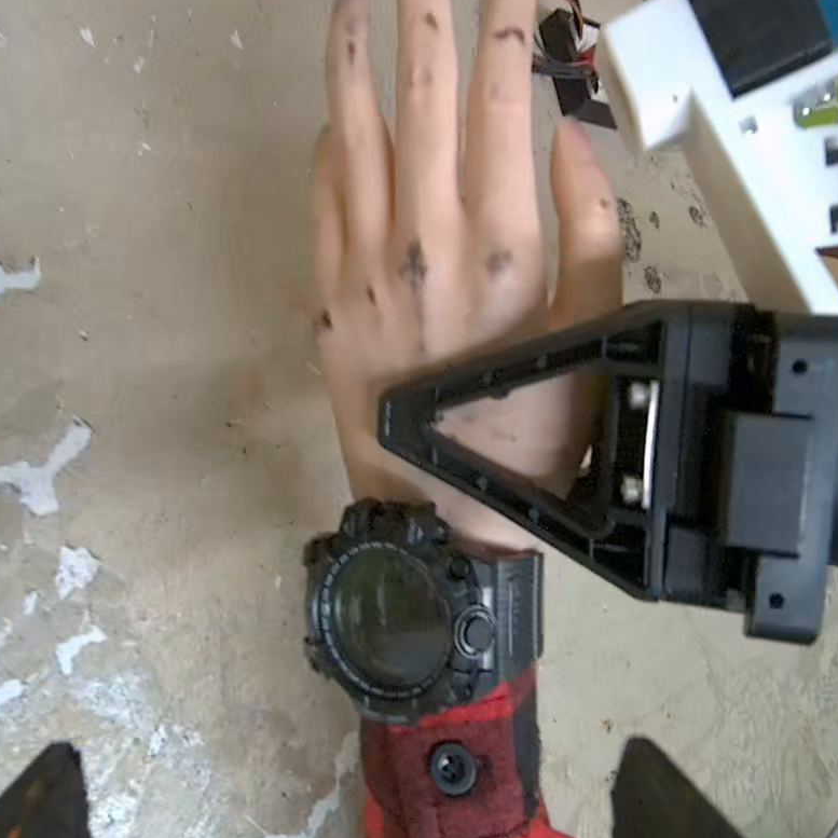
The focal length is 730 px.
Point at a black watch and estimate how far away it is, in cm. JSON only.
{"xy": [420, 615], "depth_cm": 20.1}
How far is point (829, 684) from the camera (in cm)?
48.3
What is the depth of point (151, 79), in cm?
31.1
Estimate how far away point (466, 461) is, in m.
0.20
